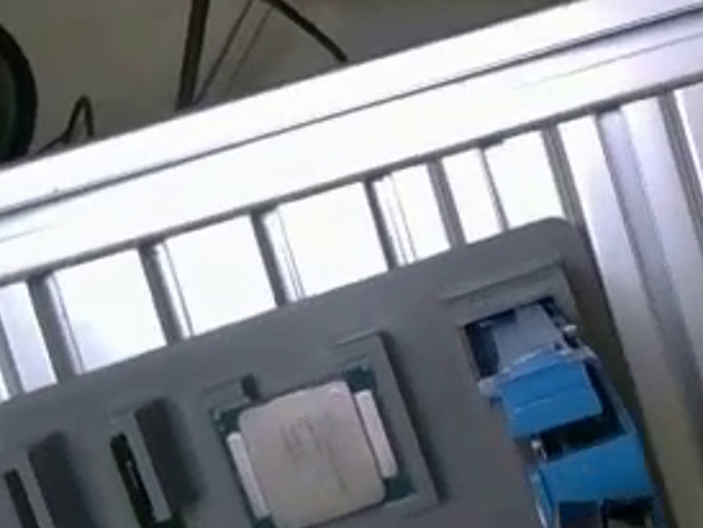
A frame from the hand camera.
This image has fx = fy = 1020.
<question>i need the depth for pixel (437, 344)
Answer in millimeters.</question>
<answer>approx. 338 mm</answer>
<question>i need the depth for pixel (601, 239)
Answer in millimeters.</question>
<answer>approx. 336 mm</answer>
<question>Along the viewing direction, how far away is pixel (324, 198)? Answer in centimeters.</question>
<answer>approx. 34.9 cm</answer>
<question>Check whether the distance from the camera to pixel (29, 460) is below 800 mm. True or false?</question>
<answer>true</answer>
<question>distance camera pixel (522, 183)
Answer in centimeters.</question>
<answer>approx. 34.0 cm</answer>
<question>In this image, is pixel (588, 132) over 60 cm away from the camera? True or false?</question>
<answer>false</answer>
